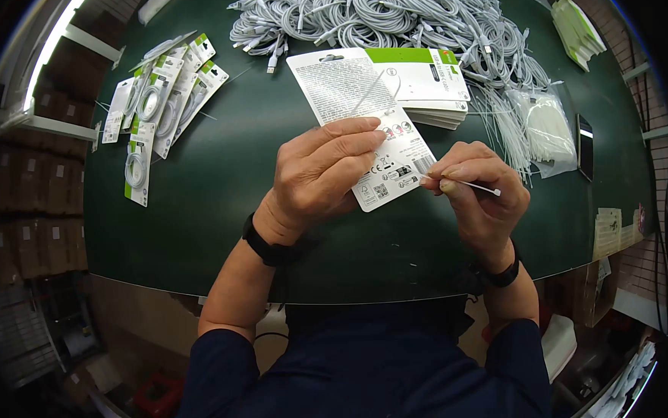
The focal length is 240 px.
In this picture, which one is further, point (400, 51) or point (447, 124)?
point (447, 124)

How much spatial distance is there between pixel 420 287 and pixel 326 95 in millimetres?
300

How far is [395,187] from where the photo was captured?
215 millimetres

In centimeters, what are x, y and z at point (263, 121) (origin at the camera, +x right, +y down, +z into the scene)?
(-11.9, -15.3, 37.5)

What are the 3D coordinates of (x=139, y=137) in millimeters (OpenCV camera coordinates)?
(-404, -158, 348)

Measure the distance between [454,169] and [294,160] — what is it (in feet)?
0.43

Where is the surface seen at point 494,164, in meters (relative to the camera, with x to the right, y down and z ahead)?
(0.122, -0.035, 0.146)

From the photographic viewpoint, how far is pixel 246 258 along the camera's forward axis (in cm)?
26.9

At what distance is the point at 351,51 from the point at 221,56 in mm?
321

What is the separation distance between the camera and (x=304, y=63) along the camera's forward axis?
20.9 cm

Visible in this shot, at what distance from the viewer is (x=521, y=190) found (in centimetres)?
14.9

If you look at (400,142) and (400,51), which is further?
(400,51)

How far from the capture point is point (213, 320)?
0.917 feet

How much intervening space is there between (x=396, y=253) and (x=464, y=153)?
212mm

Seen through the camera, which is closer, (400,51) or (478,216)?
(478,216)

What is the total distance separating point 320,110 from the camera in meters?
0.21

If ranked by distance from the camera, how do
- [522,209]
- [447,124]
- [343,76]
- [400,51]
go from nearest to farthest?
[522,209] → [343,76] → [400,51] → [447,124]

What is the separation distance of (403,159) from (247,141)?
27.0 centimetres

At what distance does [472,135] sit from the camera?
0.34 meters

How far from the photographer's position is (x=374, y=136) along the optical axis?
20.8cm

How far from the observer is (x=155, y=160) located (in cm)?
37.1

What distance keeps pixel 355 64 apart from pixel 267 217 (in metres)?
0.20

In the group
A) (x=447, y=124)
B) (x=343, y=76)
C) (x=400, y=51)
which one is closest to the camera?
(x=343, y=76)
